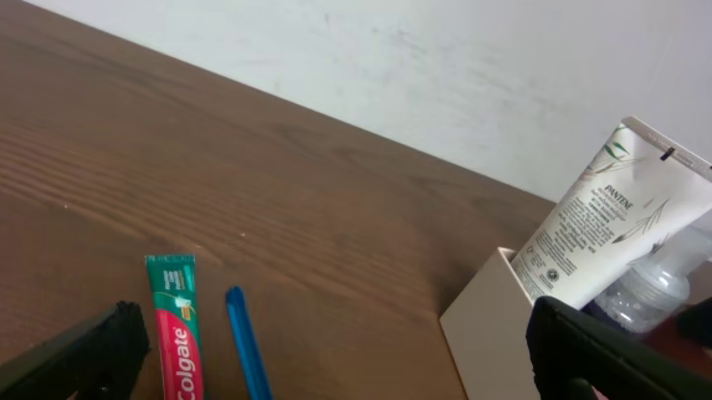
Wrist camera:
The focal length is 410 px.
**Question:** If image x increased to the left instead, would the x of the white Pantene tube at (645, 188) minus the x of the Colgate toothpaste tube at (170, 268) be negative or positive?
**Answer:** negative

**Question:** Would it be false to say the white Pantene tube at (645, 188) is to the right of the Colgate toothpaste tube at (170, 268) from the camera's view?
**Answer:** no

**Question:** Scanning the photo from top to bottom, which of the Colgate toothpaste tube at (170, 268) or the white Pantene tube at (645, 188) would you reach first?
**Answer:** the white Pantene tube

